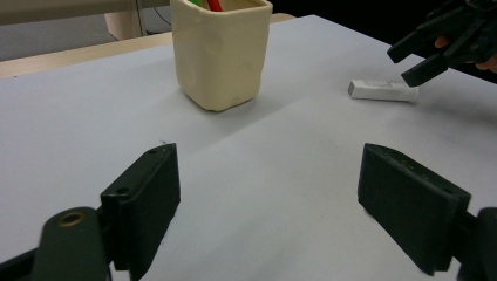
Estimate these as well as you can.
**If the cup shifted slightly left in the frame, would the horizontal distance between the cup and the tube shrink?
Options: yes | no**
no

**Suppose a light puff of air blows the tube slightly toward the camera's left. Do the tube and the cup end up closer together or further apart?
Options: further apart | closer together**
closer together

